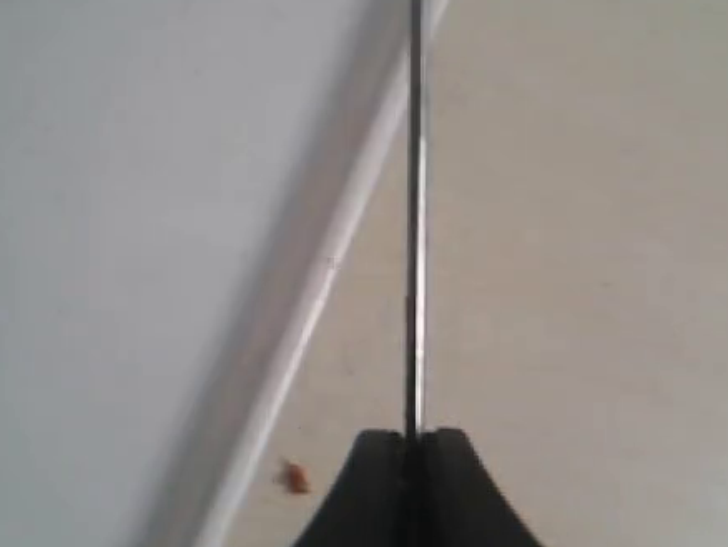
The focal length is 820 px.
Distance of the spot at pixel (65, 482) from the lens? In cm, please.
21.9

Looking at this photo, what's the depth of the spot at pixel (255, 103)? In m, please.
0.224

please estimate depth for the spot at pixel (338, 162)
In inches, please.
8.9

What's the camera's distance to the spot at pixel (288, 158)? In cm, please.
22.6

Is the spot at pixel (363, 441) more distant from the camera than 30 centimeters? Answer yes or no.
No

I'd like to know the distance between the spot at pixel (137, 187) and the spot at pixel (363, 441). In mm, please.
132

